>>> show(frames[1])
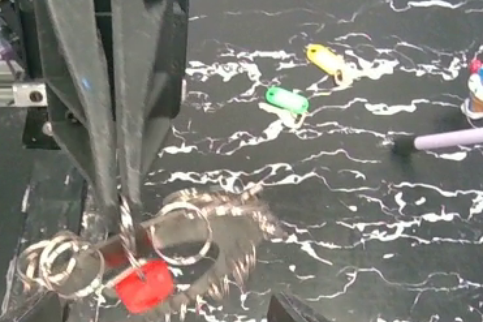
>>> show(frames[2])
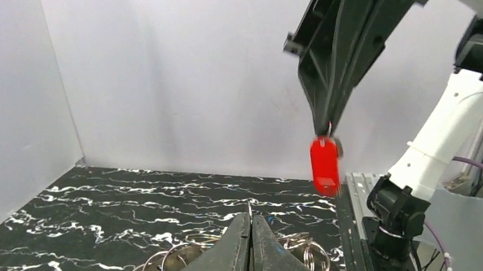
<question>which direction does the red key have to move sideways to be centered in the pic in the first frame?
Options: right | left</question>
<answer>right</answer>
